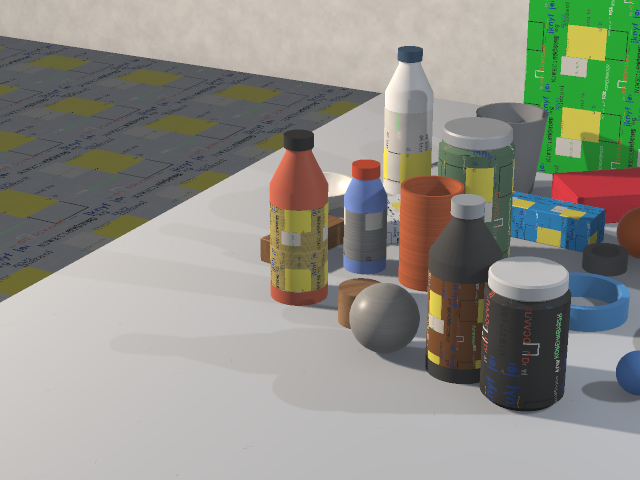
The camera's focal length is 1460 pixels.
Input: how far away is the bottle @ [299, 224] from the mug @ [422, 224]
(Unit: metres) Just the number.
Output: 0.13
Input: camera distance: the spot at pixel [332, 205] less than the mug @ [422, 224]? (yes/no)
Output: no
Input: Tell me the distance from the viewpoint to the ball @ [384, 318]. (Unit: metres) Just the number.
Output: 1.35
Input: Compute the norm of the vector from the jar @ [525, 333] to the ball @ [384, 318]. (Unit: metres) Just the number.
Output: 0.15
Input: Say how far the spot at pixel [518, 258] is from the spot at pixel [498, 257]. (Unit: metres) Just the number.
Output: 0.02
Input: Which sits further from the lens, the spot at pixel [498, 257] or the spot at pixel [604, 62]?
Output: spot at pixel [604, 62]
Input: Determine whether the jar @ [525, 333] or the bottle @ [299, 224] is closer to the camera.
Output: jar
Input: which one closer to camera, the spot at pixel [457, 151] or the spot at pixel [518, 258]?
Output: spot at pixel [518, 258]
